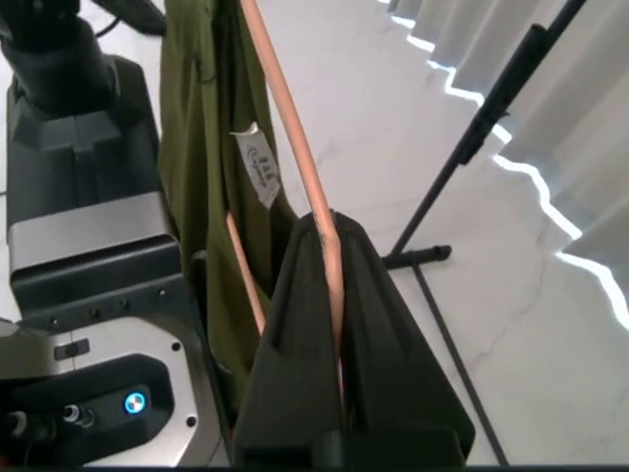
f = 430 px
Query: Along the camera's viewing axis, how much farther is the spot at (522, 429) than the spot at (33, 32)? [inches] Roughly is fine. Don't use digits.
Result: Twenty-eight inches
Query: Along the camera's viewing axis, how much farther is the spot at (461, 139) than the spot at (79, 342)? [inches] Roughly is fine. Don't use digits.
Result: Twenty inches
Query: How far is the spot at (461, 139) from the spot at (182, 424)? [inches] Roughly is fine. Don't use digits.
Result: Twenty-nine inches
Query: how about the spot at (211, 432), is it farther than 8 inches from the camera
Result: Yep
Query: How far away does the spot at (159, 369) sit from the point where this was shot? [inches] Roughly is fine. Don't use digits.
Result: Thirteen inches
